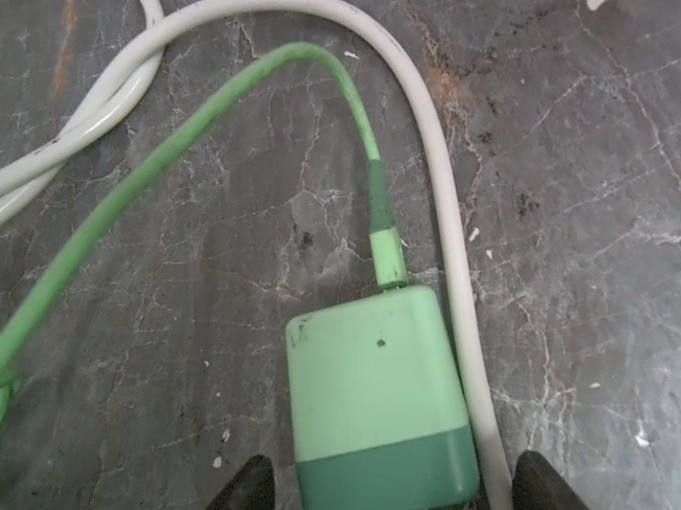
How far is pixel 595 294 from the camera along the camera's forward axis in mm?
101

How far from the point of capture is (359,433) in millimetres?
91

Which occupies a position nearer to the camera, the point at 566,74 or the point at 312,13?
the point at 566,74

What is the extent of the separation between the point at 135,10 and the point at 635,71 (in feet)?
0.655

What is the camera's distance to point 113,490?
0.134 m

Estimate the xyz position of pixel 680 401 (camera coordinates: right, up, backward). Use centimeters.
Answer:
(8.8, -3.6, -8.9)

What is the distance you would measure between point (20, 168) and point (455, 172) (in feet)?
0.512

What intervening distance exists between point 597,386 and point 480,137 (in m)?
0.078

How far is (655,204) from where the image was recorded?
101mm

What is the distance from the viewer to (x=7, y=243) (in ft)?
0.573

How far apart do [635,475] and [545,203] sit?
72 mm

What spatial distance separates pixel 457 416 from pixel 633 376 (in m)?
0.052

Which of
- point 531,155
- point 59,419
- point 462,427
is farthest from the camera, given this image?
point 59,419

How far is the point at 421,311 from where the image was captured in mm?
93

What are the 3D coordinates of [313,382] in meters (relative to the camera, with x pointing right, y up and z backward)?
(-0.006, -0.029, -0.097)

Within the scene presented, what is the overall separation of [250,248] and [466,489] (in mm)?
95

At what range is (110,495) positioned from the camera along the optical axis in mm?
134

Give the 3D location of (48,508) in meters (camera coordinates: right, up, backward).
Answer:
(-0.092, -0.077, -0.140)

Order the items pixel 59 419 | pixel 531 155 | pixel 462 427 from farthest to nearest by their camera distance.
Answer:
1. pixel 59 419
2. pixel 531 155
3. pixel 462 427

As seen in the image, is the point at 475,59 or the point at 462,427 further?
the point at 475,59

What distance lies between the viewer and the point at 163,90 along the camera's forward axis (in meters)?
0.169

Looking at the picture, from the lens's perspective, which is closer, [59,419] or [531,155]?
[531,155]

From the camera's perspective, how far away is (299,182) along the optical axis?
0.140 metres
